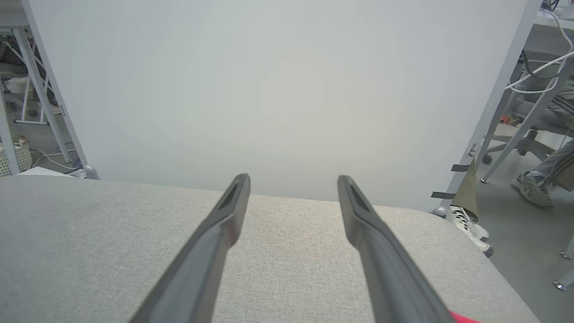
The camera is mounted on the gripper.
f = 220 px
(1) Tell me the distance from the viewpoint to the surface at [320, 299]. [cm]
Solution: 26.2 cm
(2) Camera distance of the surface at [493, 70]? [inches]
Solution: 18.4 in
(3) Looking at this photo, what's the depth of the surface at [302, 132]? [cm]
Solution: 59.8 cm
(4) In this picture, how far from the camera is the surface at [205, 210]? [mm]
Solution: 401 mm
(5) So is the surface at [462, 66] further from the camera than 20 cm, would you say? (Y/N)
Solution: Y
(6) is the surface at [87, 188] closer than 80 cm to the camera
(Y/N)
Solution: Y
